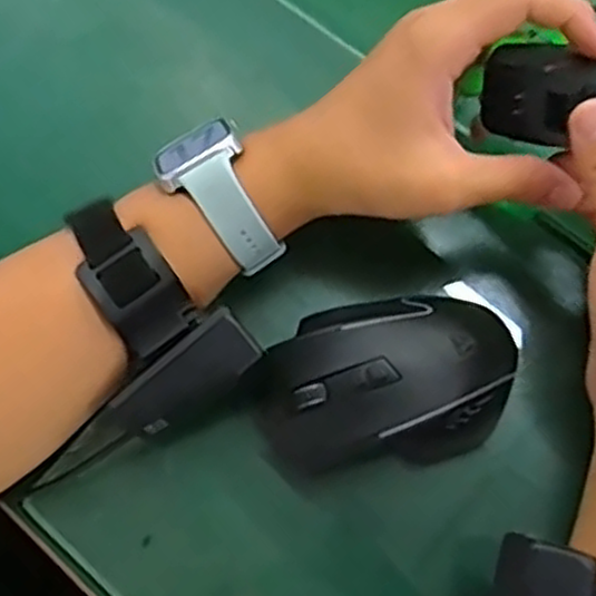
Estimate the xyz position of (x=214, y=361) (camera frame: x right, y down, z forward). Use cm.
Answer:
(-3.6, 2.8, 36.1)

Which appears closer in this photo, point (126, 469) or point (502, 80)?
point (502, 80)

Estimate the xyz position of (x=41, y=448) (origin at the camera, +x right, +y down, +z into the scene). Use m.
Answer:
(-0.117, 0.068, 0.377)

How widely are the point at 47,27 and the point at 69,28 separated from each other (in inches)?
0.51

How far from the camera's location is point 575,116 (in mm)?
326

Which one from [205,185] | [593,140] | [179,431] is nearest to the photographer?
[593,140]

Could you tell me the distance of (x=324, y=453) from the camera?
36.3 centimetres

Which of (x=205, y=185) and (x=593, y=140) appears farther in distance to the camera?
(x=205, y=185)

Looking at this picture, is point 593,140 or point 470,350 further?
point 470,350

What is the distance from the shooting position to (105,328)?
35.8 cm

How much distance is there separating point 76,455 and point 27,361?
6.9cm

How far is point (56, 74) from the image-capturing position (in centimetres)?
47.2

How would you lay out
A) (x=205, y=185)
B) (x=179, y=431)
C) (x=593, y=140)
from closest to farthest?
(x=593, y=140)
(x=205, y=185)
(x=179, y=431)

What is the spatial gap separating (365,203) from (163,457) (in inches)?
6.24

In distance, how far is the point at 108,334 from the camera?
1.178ft

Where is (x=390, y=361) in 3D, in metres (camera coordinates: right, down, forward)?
(0.040, 0.027, 0.359)

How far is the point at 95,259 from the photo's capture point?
35.8 centimetres

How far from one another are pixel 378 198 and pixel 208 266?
0.081 metres

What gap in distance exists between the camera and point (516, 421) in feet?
1.310

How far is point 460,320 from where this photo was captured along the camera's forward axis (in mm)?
371

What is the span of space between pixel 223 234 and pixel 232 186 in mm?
22

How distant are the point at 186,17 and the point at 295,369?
0.736ft

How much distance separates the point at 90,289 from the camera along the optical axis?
13.93 inches
